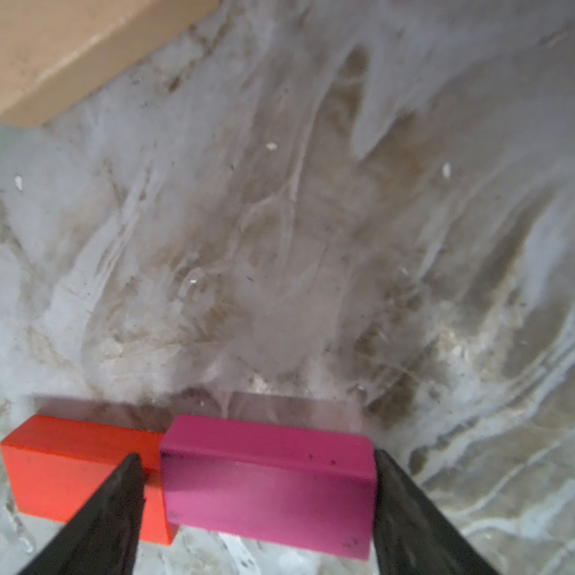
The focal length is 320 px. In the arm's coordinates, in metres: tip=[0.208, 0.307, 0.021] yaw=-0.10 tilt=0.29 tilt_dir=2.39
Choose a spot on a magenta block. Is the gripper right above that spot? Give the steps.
Magenta block: pixel (267, 478)
Spot straight below the gripper: (259, 469)
Offset right in the picture ≈ 0.004 m
Offset up in the picture ≈ 0.004 m
Picture right, in the arm's axes = (cos(yaw), sin(yaw)) = (cos(-0.10), sin(-0.10)) = (0.995, -0.100)
Picture up, in the arm's axes = (-sin(yaw), cos(yaw)) = (0.100, 0.995)
Move = offset right × picture right + offset up × picture up = 0.004 × (0.995, -0.100) + 0.004 × (0.100, 0.995) = (0.004, 0.004) m
Target = tip + move = (0.208, 0.307) + (0.004, 0.004) = (0.212, 0.311) m
Distance to move = √(0.004² + 0.004²) = 0.006 m
Lined up (within 0.02 m)? 0.006 < 0.02, so yes
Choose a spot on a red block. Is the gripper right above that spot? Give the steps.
Red block: pixel (73, 463)
Spot straight below the gripper: (259, 469)
Offset right in the picture ≈ -0.059 m
Offset up in the picture ≈ -0.004 m
Picture right, in the arm's axes = (cos(yaw), sin(yaw)) = (cos(-0.10), sin(-0.10)) = (0.995, -0.100)
Picture up, in the arm's axes = (-sin(yaw), cos(yaw)) = (0.100, 0.995)
Move = offset right × picture right + offset up × picture up = -0.059 × (0.995, -0.100) + (-0.004) × (0.100, 0.995) = (-0.059, 0.002) m
Target = tip + move = (0.208, 0.307) + (-0.059, 0.002) = (0.149, 0.309) m
Distance to move = √((-0.059)² + 0.002²) = 0.059 m
Lined up (within 0.02 m)? 0.059 ≥ 0.02, so no
